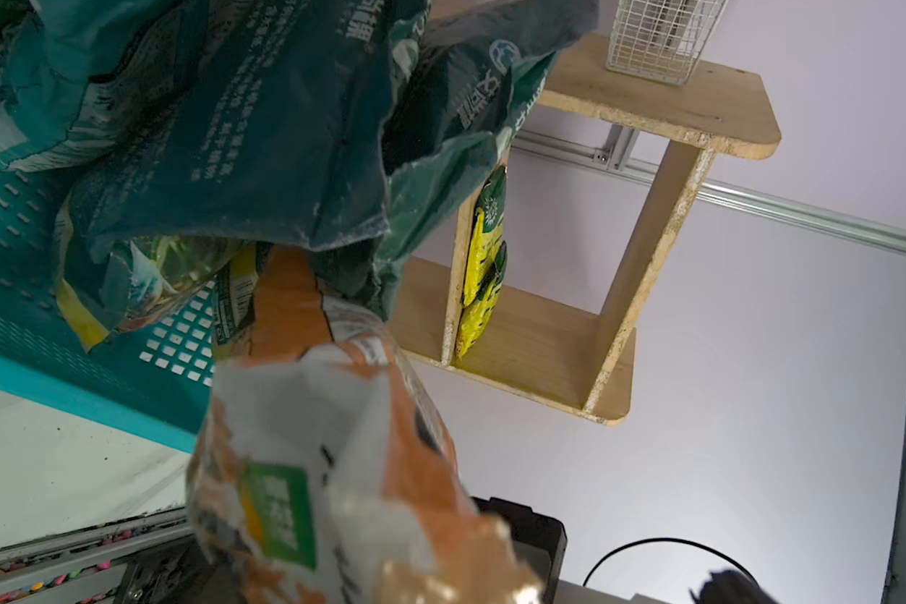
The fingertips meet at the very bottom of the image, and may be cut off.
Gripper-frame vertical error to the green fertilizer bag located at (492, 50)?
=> 0.090m up
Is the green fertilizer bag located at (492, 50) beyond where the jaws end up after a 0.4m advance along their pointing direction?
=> no
